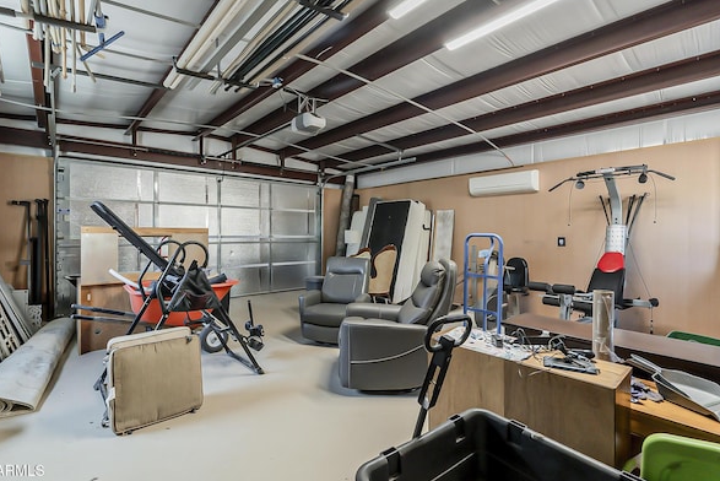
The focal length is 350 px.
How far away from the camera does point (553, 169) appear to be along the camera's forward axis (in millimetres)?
5466

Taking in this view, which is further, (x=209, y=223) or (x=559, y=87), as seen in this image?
(x=209, y=223)

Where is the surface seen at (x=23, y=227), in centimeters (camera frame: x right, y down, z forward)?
(-486, -19, 484)

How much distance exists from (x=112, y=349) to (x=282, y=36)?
8.54ft

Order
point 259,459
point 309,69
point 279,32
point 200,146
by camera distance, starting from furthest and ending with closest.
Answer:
point 200,146 > point 309,69 > point 279,32 > point 259,459

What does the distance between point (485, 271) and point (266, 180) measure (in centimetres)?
535

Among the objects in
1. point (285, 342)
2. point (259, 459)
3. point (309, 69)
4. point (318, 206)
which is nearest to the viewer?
point (259, 459)

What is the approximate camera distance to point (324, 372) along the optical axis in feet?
11.0

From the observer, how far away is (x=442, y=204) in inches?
274

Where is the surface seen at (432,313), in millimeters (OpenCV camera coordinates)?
(615, 622, 3016)

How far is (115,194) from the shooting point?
5575 mm

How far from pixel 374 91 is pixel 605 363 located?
3.73m

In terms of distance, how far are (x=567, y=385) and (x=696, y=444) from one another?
512 millimetres

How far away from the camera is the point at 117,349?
2.23 meters

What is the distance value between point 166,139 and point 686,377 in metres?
7.12

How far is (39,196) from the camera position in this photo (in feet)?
16.3

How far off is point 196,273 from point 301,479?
70.1 inches

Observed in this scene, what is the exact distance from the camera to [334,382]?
313 centimetres

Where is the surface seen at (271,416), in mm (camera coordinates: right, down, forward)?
(-646, 1275, 2532)

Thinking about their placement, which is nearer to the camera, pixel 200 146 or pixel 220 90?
pixel 220 90

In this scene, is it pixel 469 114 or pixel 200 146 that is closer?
pixel 469 114

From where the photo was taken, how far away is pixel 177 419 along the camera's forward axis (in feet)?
8.04

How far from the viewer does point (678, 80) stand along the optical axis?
139 inches
